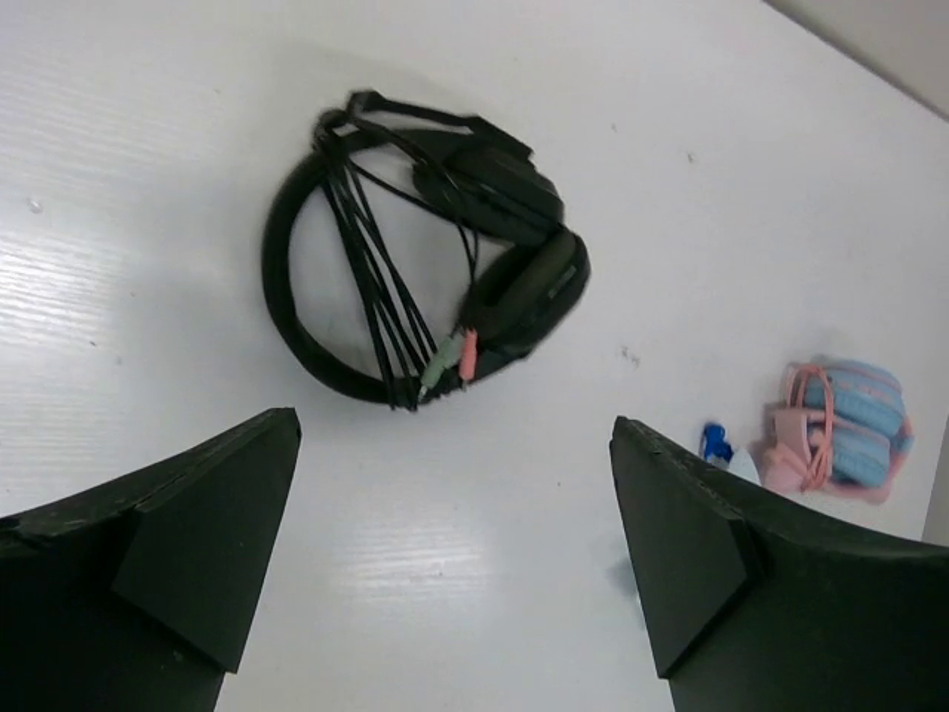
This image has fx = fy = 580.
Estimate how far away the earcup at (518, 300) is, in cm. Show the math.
Physical span ≈ 8.4 cm
Opposite edges: (479, 340), (579, 239)
Span in pixels = sqrt((579 - 479)^2 + (340 - 239)^2) = 142 px
Distance from the camera = focal length * physical span / span in pixels = 580 * 8.4 / 142 = 34.3 cm
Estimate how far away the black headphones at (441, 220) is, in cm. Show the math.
Physical span ≈ 17.9 cm
Opposite edges: (345, 394), (495, 126)
Span in pixels = sqrt((495 - 345)^2 + (394 - 126)^2) = 307 px
Distance from the camera = focal length * physical span / span in pixels = 580 * 17.9 / 307 = 33.8 cm
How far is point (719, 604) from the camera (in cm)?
8.3
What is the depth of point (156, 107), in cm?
29.0
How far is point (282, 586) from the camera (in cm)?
35.6
